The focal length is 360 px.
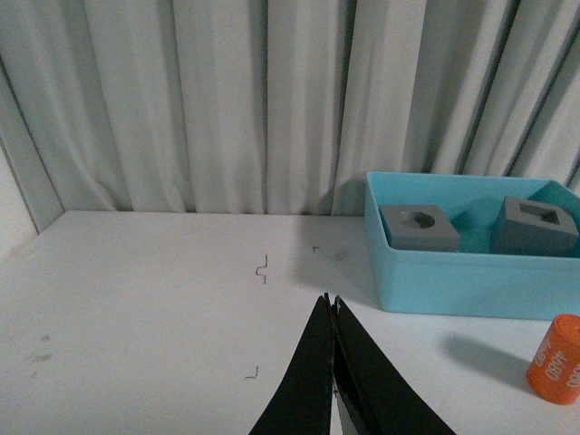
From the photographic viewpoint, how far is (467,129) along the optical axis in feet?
1.947

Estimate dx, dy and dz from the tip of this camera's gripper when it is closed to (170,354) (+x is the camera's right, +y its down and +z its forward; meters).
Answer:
(-0.145, 0.129, 0.310)

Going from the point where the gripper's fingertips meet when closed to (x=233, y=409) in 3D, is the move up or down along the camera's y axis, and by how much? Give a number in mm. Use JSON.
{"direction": "down", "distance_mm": 162}

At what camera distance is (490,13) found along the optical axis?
48.8 centimetres

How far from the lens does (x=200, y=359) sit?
1.334 feet

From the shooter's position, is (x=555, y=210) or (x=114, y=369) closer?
(x=114, y=369)

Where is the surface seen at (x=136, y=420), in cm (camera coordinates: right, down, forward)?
(-14.8, 19.0, 34.5)

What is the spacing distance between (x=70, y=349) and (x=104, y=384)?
75 millimetres

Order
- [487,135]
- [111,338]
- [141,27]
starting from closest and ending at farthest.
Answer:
[111,338] < [141,27] < [487,135]

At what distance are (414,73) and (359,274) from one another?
0.306 m

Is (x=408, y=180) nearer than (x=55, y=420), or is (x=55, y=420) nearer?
(x=55, y=420)

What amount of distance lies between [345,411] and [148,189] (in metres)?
0.645

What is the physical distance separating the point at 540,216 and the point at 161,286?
0.569 meters

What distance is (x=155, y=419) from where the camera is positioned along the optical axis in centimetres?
34.7

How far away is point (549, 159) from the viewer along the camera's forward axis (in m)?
0.606

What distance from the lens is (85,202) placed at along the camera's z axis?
2.231 ft

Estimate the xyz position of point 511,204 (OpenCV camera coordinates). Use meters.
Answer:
(0.334, -0.029, 0.541)

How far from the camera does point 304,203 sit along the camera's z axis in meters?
0.675

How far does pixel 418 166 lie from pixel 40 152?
2.132ft

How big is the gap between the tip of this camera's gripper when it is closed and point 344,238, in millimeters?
522

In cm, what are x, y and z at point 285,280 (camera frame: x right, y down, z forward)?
(-0.6, 8.3, 52.5)

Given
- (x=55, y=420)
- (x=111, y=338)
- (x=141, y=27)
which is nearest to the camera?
(x=55, y=420)

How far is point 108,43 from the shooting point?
50.8cm

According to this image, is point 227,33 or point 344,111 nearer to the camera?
point 227,33

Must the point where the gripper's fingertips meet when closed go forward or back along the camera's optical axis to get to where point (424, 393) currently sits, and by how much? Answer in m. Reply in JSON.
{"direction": "forward", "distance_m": 0.270}

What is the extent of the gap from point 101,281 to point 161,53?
0.345 meters

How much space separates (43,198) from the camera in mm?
631
